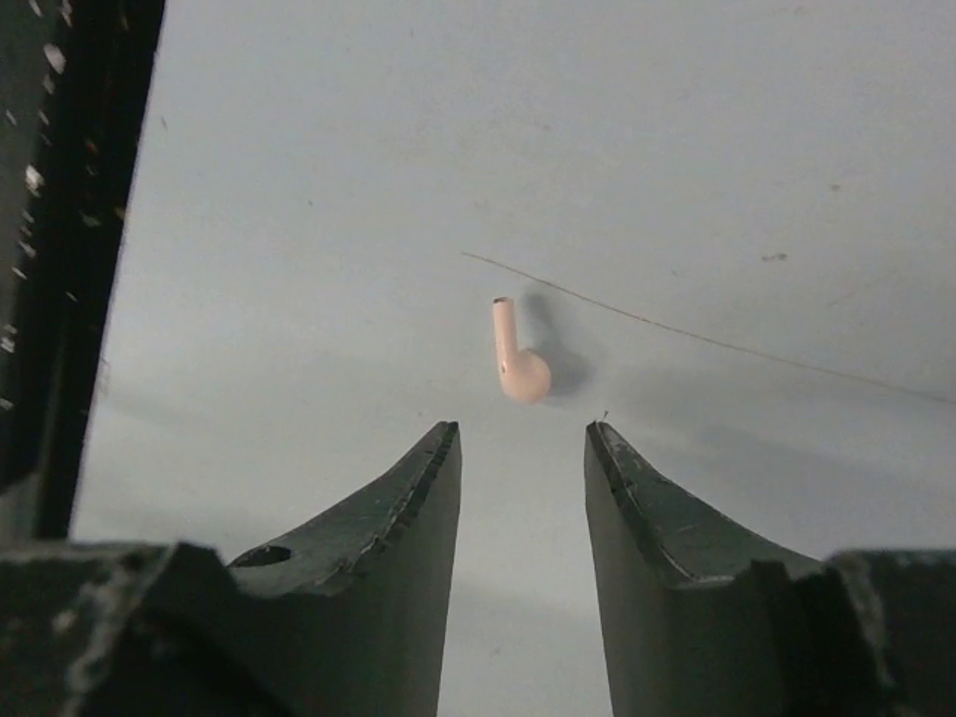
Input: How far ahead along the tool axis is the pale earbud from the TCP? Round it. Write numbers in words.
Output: four centimetres
